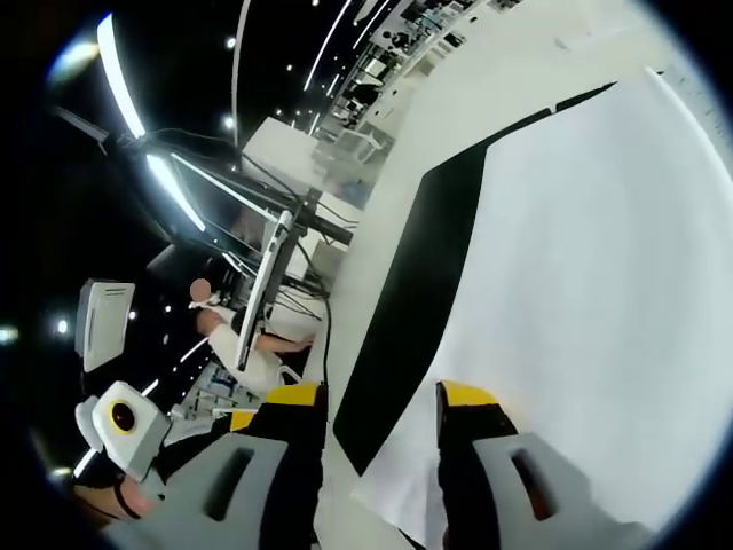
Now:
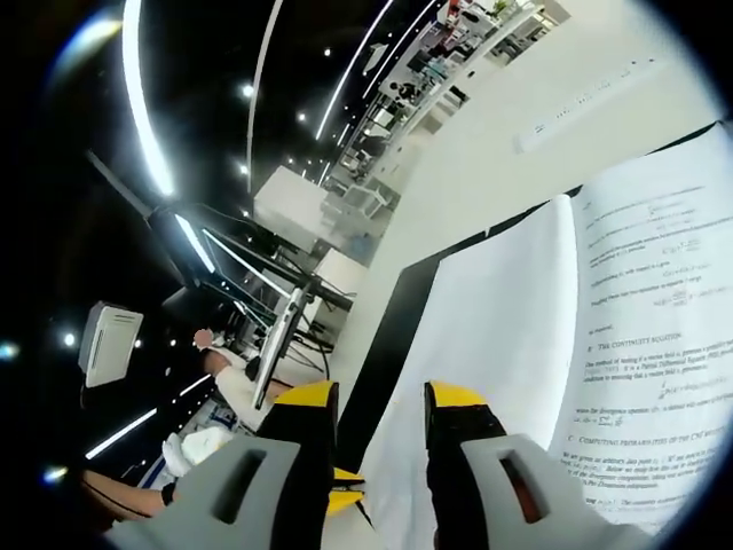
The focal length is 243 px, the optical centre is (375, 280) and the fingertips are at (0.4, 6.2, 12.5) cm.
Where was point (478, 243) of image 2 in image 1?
[542, 119]
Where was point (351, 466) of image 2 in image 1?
[370, 452]
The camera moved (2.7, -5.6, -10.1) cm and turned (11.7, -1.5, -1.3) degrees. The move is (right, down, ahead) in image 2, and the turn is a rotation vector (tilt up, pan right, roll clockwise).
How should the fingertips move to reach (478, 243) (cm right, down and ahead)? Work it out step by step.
Match in image 1: (542, 119)
Lens distortion: too large to triangulate
Depth ≈ 24.1 cm
Right of the camera ≈ 11.0 cm
Down from the camera ≈ -4.0 cm
From the fingertips = (right, down, depth) - fingertips = (11.0, -4.0, 24.1) - (0.4, 6.2, 12.5) = (10.6, -10.2, 11.6) cm
Is that point where the fingertips would close? no
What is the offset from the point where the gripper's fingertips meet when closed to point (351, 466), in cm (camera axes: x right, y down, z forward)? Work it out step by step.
Match in image 1: (370, 452)
Lens distortion: too large to triangulate
Depth ≈ 21.8 cm
Right of the camera ≈ -2.8 cm
Down from the camera ≈ 21.5 cm
From the fingertips = (right, down, depth) - fingertips = (-2.8, 21.5, 21.8) - (0.4, 6.2, 12.5) = (-3.2, 15.3, 9.3) cm
Is that point where the fingertips would close? no
